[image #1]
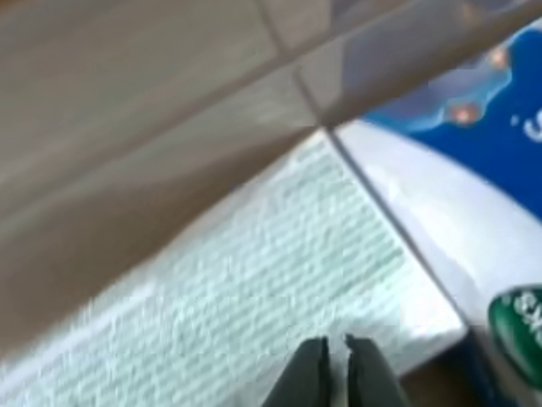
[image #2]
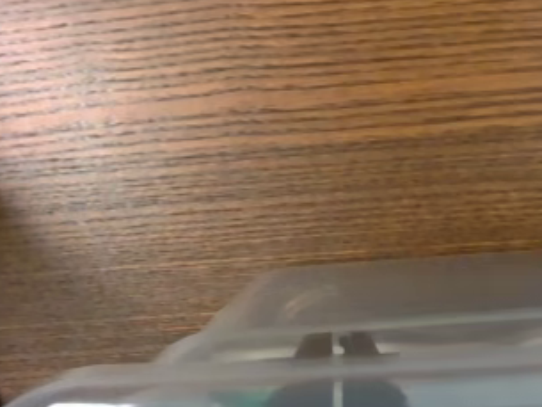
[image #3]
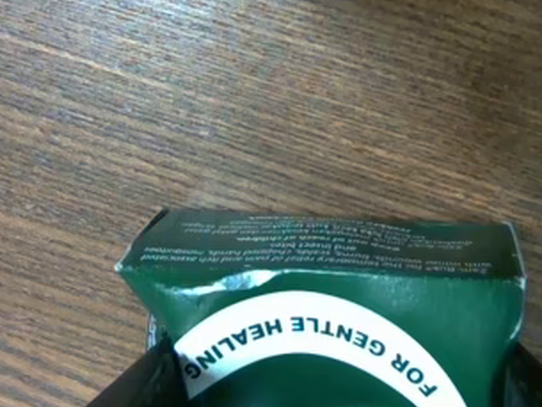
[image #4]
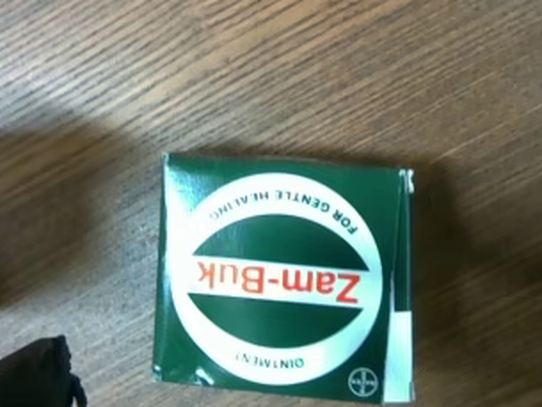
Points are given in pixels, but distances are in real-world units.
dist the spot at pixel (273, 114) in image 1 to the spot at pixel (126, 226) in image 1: 47 mm
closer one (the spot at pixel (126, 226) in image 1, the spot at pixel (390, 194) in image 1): the spot at pixel (390, 194) in image 1
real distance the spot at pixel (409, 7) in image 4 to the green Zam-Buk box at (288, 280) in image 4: 88 mm
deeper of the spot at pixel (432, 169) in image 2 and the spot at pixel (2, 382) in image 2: the spot at pixel (2, 382) in image 2
